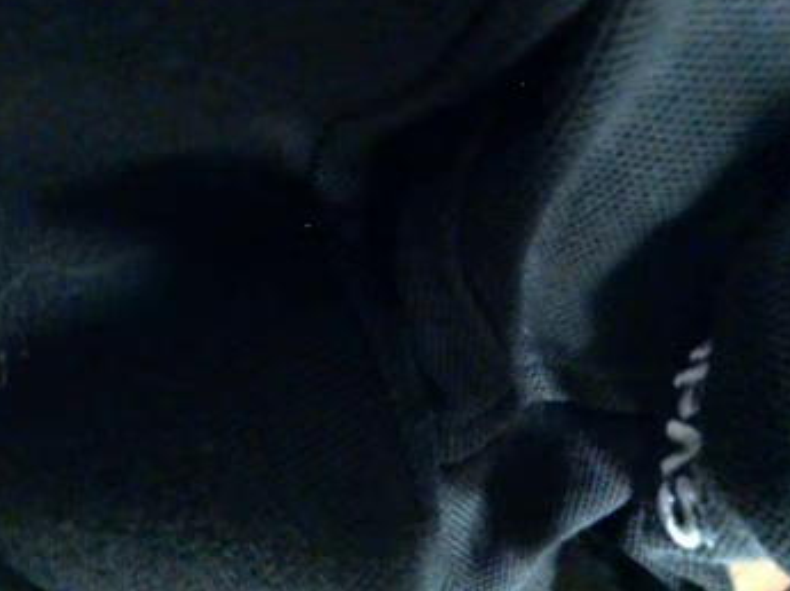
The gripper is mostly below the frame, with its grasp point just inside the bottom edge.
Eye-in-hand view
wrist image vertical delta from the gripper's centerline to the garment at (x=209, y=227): Up: 5 cm.
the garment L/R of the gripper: Left.
